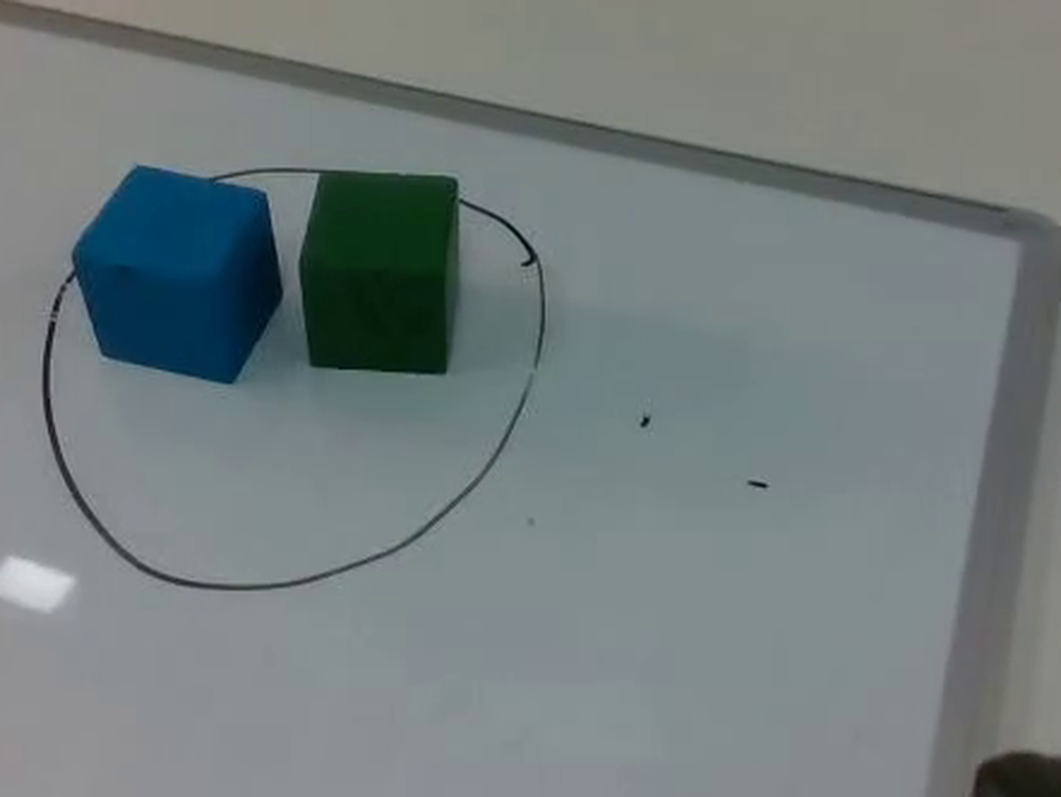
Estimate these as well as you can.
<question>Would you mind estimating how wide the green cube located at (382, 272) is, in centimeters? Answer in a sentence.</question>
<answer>The green cube located at (382, 272) has a width of 5.1 centimeters.</answer>
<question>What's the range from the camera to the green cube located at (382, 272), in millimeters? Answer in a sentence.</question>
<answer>From the viewpoint of this photo, the green cube located at (382, 272) is 474 millimeters away.</answer>
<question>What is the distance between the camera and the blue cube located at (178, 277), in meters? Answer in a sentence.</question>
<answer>Seen from the camera, the blue cube located at (178, 277) lies at a depth of 0.475 meters.</answer>
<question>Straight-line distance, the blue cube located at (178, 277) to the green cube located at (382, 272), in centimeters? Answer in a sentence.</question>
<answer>As the crow flies, the blue cube located at (178, 277) to the green cube located at (382, 272) is 6.6 centimeters.</answer>
